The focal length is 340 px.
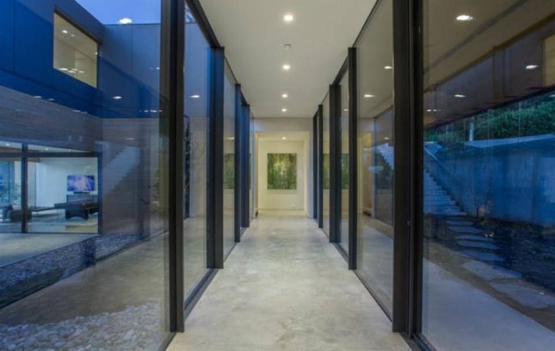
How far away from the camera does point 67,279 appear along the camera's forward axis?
1.57 m

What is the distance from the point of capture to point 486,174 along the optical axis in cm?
191

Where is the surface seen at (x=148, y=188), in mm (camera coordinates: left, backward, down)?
(987, -2580, 99)

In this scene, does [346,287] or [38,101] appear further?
[346,287]

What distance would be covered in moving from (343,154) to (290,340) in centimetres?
415

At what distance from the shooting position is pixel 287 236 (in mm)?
8266

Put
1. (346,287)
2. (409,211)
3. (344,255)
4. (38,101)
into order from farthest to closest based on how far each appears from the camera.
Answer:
(344,255), (346,287), (409,211), (38,101)

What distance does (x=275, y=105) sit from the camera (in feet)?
32.0

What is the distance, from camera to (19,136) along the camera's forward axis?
3.88ft

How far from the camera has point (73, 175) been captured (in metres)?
1.52

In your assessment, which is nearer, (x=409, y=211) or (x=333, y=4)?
(x=409, y=211)

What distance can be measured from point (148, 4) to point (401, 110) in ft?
7.70

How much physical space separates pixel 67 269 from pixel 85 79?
89cm

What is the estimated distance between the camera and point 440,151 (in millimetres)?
2561

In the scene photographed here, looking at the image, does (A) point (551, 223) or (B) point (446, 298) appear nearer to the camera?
(A) point (551, 223)

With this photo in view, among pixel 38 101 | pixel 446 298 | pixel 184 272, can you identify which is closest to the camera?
pixel 38 101

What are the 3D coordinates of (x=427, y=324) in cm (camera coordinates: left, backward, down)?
(-129, -291, 129)

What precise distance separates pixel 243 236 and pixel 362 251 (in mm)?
3859

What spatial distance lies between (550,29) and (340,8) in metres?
2.94

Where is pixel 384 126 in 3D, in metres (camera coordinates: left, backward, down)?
(-1.24, -3.91, -0.57)

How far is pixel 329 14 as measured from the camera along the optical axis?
418 cm

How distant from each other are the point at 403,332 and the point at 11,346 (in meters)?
3.00

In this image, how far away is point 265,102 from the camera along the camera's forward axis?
30.7 feet
